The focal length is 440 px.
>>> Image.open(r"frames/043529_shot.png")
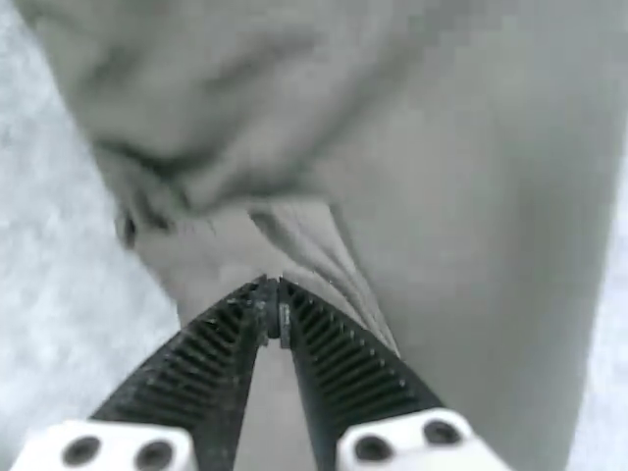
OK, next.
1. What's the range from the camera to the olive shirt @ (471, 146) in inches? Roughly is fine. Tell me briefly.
The camera is 5 in from the olive shirt @ (471, 146).
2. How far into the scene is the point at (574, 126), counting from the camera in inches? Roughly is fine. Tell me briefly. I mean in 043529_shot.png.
Somewhere near 5 in.
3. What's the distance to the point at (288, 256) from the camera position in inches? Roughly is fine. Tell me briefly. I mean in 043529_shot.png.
That's 6 in.
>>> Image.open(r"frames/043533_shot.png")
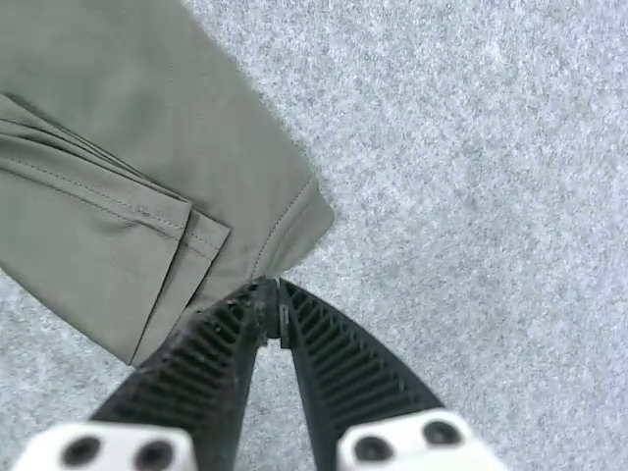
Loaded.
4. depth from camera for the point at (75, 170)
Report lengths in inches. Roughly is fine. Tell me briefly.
8 in from the camera.
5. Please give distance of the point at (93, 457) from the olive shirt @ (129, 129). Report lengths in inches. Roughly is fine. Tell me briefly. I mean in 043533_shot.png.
About 7 in apart.
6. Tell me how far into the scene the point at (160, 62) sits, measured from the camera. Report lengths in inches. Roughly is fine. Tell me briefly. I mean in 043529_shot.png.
It's roughly 5 in from the lens.
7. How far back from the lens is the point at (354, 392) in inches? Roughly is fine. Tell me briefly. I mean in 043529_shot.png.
Somewhere near 4 in.
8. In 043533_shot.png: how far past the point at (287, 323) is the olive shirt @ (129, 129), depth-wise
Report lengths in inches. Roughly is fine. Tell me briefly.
Around 4 in deeper.
